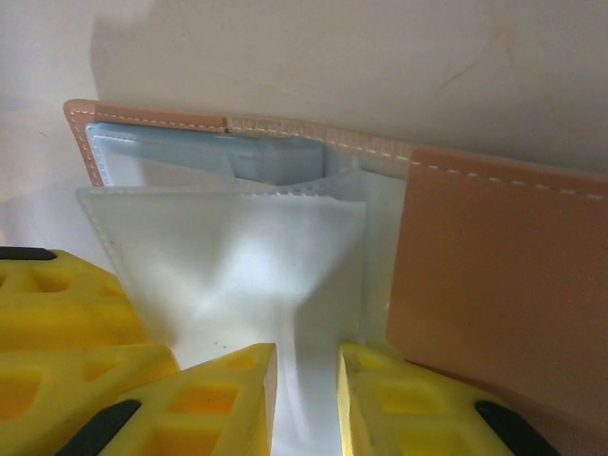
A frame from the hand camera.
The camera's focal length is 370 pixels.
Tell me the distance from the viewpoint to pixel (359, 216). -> 71mm.
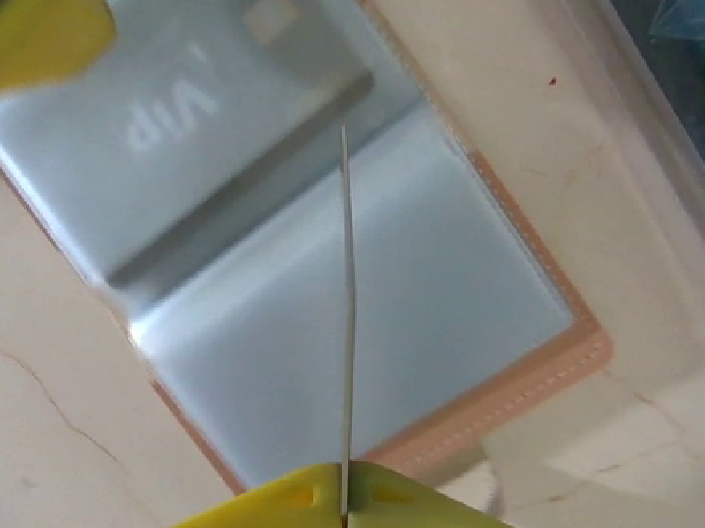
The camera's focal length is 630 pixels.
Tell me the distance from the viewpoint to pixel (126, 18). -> 148mm.
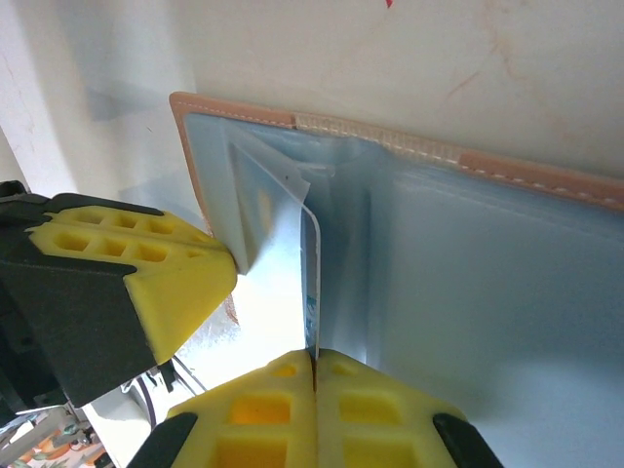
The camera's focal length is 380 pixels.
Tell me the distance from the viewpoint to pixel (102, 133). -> 210mm.
